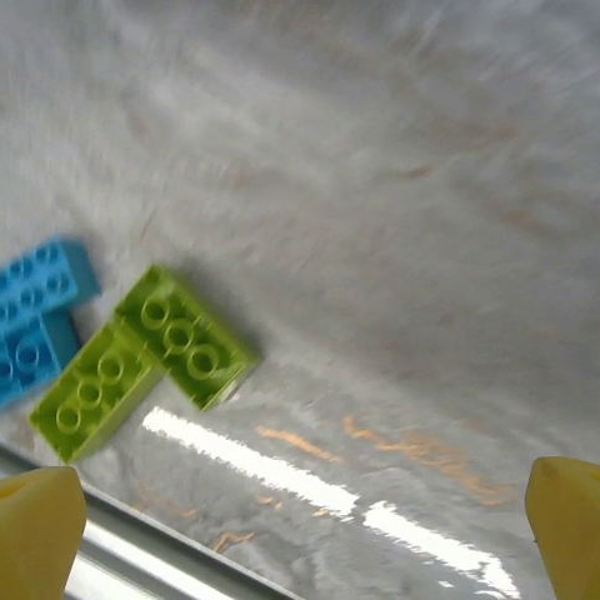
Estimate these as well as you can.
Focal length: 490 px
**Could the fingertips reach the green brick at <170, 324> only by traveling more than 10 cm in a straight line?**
yes

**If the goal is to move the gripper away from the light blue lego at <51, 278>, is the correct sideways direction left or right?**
right

